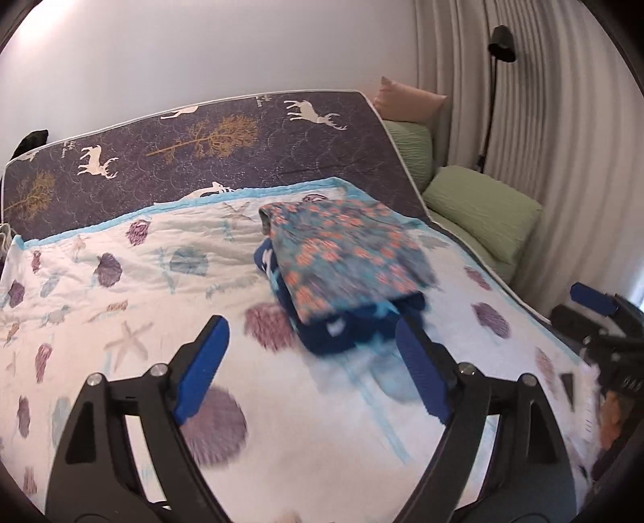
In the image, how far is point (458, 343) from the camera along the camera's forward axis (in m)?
0.33

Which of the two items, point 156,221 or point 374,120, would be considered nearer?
point 156,221

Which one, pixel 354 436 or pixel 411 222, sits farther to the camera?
pixel 411 222

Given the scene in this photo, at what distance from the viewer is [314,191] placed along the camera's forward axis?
80.9 cm

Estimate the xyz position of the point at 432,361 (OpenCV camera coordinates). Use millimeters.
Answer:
(44, 39, 76)

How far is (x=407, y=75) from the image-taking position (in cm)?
111.6

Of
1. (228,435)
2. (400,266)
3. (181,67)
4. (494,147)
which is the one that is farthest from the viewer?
(494,147)

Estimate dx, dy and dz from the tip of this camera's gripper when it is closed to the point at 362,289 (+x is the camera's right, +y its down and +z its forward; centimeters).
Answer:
(6.0, 0.7, 15.5)

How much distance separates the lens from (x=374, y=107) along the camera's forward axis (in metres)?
1.05

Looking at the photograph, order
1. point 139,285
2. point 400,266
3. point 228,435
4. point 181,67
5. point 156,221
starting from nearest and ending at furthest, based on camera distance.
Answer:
point 228,435 → point 400,266 → point 139,285 → point 156,221 → point 181,67

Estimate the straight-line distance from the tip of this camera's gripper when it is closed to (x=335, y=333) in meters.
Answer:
0.18

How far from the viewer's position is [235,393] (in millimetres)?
261

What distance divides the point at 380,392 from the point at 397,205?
76.2cm

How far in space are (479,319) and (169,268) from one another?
0.73 metres

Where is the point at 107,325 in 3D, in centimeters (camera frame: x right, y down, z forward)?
(-39.5, 14.0, 34.2)

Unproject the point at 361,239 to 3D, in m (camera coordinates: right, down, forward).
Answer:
(0.071, -0.019, 0.346)

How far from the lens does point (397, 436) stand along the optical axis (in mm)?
210

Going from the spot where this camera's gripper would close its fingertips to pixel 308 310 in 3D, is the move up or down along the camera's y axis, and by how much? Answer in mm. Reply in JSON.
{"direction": "down", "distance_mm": 26}

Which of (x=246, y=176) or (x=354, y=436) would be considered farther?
(x=246, y=176)

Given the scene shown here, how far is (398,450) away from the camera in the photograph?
0.638 feet

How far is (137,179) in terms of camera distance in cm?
71.0

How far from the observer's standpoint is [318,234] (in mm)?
343

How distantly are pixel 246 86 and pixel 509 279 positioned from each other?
1424 mm

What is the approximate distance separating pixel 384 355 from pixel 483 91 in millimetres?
1289

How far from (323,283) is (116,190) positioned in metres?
0.87

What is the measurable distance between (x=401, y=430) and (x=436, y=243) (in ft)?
1.94

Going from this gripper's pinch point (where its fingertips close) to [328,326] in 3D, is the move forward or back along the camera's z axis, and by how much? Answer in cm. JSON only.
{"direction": "forward", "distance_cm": 16.5}
